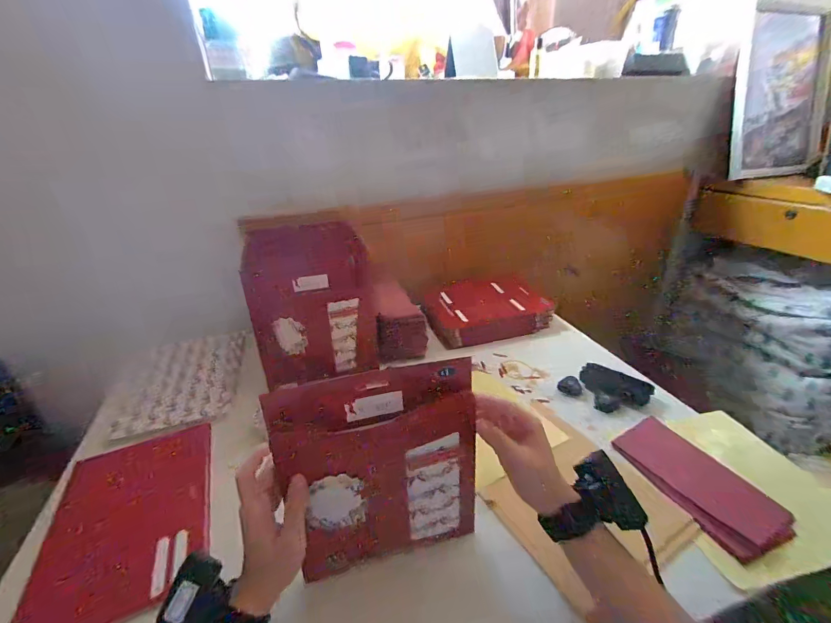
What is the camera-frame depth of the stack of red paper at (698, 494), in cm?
48.5
